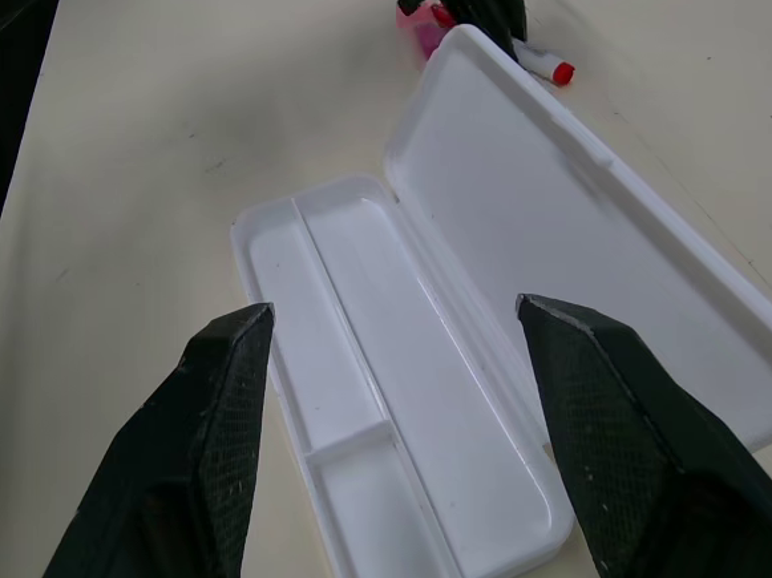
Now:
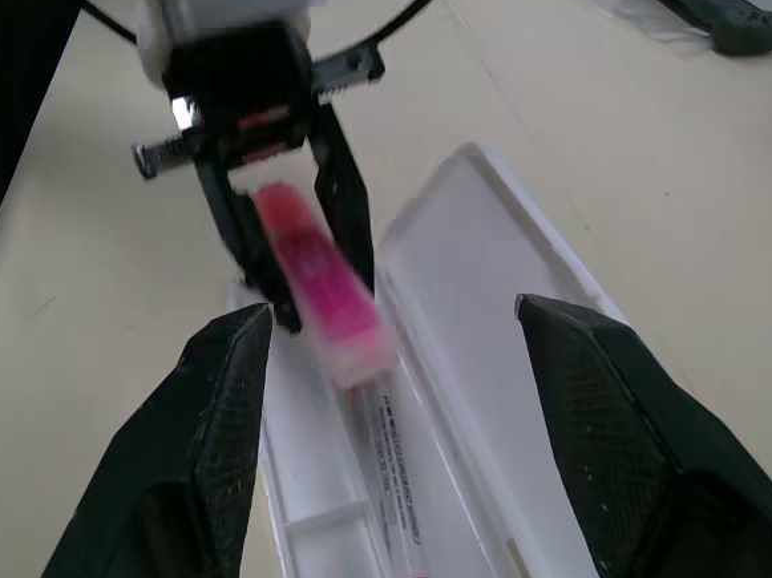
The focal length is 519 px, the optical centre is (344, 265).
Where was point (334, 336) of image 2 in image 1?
moved
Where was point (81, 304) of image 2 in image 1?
[90, 267]
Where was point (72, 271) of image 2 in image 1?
[77, 237]
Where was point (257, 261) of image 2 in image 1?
moved
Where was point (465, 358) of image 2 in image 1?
[482, 265]
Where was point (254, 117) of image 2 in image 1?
moved
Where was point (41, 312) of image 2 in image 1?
[52, 280]
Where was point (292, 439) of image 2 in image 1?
[311, 370]
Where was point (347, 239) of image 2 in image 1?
moved
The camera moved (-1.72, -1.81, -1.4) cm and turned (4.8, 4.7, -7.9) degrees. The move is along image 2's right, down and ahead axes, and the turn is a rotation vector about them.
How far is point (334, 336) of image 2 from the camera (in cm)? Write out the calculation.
In image 1: it moved, so can't triangulate
Estimated depth ≈ 19.1 cm
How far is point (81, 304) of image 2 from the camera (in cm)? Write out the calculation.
In image 1: (90, 267)
Lens distortion: small
With the camera's turn undone = (90, 267) rotated by (-4.8, -4.7, 7.9) degrees = (34, 272)
Parallax in x = 34 - 81 = -47 px
Pixels from centre = 34 - 344 = -310 px
Depth = (focal length · move right - pixels from centre · move ahead) / parallax = (519 · (-1.72) - (-310) · (-1.4)) / (-47) = (-892.68 - 434) / (-47) = -1326.68 / (-47) = 28.2 cm
